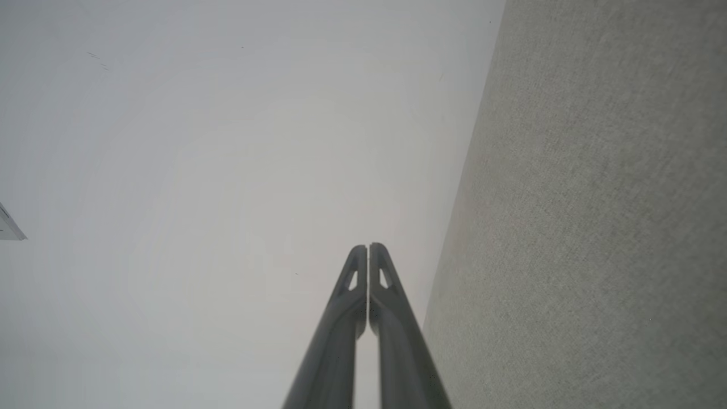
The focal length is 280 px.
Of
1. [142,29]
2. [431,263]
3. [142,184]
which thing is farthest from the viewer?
[431,263]

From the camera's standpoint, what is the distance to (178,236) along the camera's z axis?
593 mm

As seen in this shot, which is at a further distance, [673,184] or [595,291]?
[595,291]

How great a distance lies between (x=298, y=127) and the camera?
511mm

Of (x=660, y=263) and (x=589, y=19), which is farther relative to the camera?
(x=589, y=19)

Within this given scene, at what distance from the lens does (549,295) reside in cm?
19.6

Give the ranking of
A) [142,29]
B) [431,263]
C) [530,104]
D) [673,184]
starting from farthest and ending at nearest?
1. [431,263]
2. [142,29]
3. [530,104]
4. [673,184]

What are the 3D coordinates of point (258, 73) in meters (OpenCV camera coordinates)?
(-0.176, -0.221, 0.471)

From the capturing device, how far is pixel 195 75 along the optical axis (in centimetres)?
46.4

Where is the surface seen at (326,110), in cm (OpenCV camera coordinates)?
(-6.5, -16.8, 50.5)

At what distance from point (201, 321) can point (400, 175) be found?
2.016ft

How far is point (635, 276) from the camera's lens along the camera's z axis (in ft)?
0.44

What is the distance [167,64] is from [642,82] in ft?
1.93

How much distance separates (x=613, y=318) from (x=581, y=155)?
9.5cm

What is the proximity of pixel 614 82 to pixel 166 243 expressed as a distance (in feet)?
2.42

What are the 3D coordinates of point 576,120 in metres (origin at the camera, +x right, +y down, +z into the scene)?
(0.138, -0.054, 0.177)

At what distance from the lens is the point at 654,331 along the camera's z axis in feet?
0.41

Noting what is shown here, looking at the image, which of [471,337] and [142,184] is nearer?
[471,337]

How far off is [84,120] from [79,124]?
12 mm

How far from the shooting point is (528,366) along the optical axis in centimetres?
21.9

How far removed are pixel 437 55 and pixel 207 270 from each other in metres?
0.65

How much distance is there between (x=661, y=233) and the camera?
123 millimetres

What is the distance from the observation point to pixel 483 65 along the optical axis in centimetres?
49.1
